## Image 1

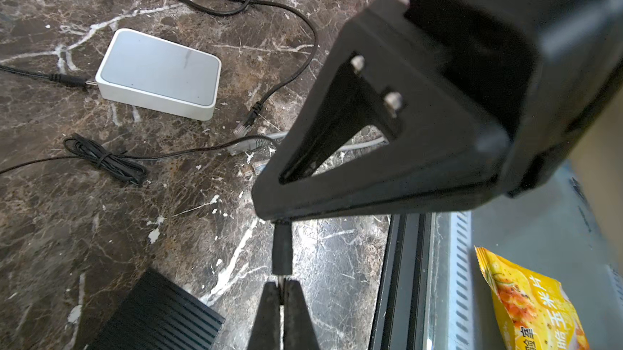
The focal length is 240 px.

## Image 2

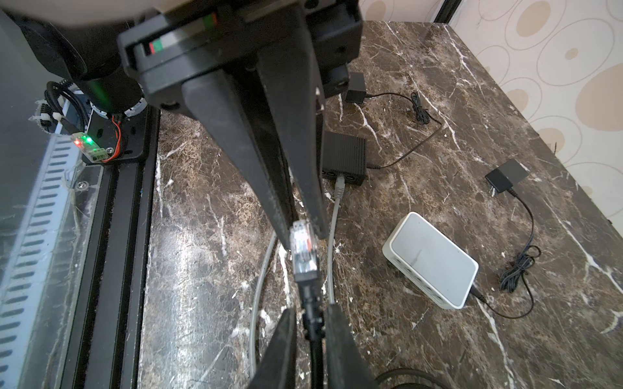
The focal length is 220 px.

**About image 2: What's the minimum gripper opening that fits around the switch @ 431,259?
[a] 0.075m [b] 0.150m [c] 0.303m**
a

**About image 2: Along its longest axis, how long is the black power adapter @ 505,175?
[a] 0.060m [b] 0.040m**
a

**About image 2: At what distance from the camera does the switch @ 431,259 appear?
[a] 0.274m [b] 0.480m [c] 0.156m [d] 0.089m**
a

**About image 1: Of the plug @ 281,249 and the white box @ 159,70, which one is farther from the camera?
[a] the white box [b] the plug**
a

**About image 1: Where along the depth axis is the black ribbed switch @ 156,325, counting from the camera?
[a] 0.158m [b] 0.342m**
a

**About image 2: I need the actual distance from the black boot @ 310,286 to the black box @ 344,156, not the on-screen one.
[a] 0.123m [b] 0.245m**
b

